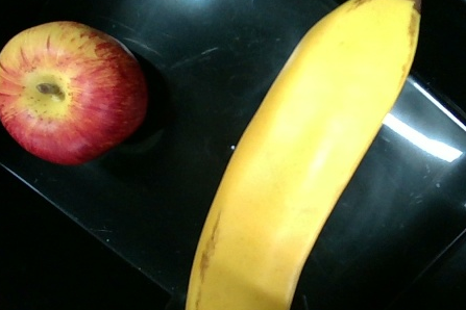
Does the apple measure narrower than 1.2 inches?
No

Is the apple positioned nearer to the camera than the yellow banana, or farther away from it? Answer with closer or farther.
Farther

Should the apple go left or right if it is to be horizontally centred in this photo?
Right

